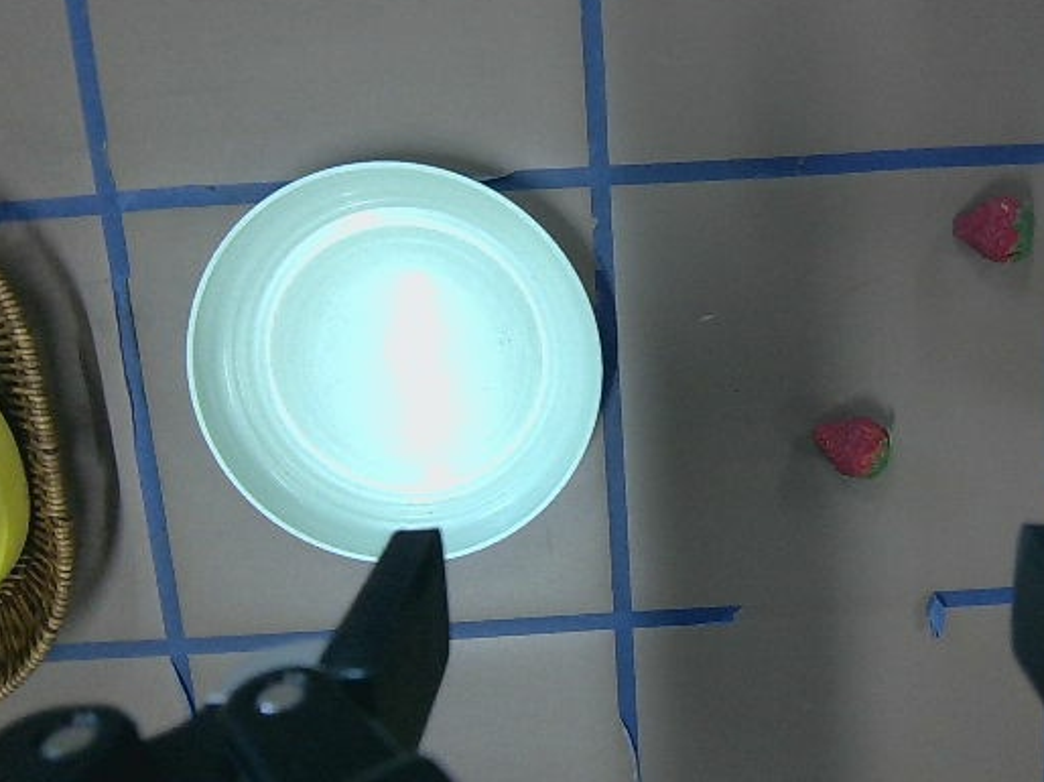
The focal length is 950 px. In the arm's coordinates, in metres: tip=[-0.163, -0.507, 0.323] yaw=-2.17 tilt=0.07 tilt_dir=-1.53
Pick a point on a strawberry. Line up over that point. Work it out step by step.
Strawberry: at (858, 443)
Going straight down, the gripper lands at: (664, 294)
Error right in the image ≈ 0.095 m
Error up in the image ≈ -0.073 m
Image right, in the arm's axes = (cos(yaw), sin(yaw)) = (cos(-2.17), sin(-2.17)) = (-0.564, -0.826)
Image up, in the arm's axes = (-sin(yaw), cos(yaw)) = (0.826, -0.564)
Move = error right * image right + error up * image up = 0.095 * (-0.564, -0.826) + (-0.073) * (0.826, -0.564) = (-0.114, -0.037) m
Target = tip + move = (-0.163, -0.507) + (-0.114, -0.037) = (-0.277, -0.544) m
Distance to move = sqrt((-0.114)^2 + (-0.037)^2) = 0.120 m
Already lined up (within 0.02 m)? 0.120 >= 0.02, so no
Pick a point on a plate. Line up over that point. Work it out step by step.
Plate: at (397, 362)
Going straight down, the gripper lands at: (664, 294)
Error right in the image ≈ -0.134 m
Error up in the image ≈ -0.031 m
Image right, in the arm's axes = (cos(yaw), sin(yaw)) = (cos(-2.17), sin(-2.17)) = (-0.564, -0.826)
Image up, in the arm's axes = (-sin(yaw), cos(yaw)) = (0.826, -0.564)
Move = error right * image right + error up * image up = -0.134 * (-0.564, -0.826) + (-0.031) * (0.826, -0.564) = (0.050, 0.128) m
Target = tip + move = (-0.163, -0.507) + (0.050, 0.128) = (-0.113, -0.379) m
Distance to move = sqrt(0.050^2 + 0.128^2) = 0.137 m
Already lined up (within 0.02 m)? 0.137 >= 0.02, so no
